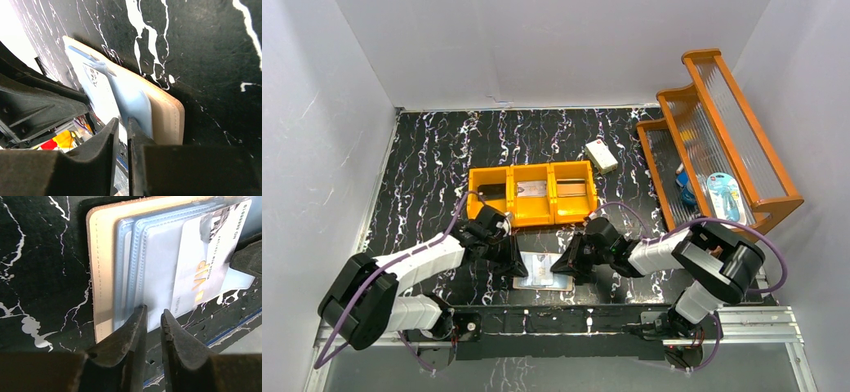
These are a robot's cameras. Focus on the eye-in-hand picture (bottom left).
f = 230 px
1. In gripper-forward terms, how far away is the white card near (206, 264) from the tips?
~3.1 cm
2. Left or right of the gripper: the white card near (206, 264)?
Right
